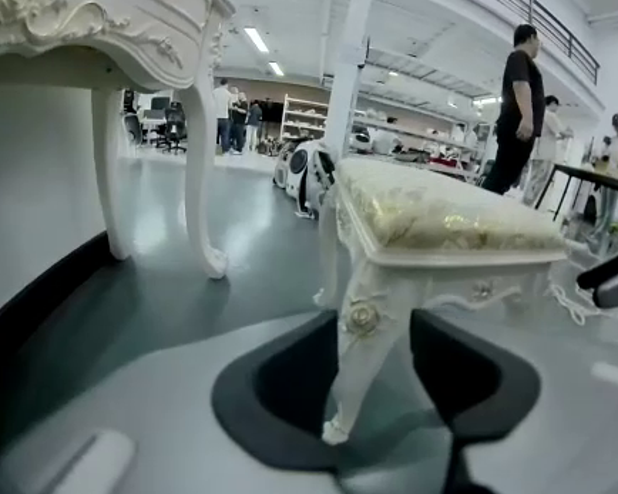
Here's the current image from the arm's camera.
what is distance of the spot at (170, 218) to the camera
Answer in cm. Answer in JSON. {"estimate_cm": 107.0}
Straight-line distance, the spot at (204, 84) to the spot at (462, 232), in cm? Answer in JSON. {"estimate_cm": 57.6}
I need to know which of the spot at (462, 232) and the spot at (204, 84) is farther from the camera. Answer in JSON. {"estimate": "spot at (204, 84)"}
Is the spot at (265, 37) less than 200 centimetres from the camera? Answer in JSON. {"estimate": false}
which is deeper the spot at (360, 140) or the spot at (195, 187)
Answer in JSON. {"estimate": "spot at (360, 140)"}
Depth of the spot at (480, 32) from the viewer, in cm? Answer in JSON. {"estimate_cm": 137.9}
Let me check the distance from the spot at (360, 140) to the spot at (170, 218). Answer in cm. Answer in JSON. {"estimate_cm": 216.0}
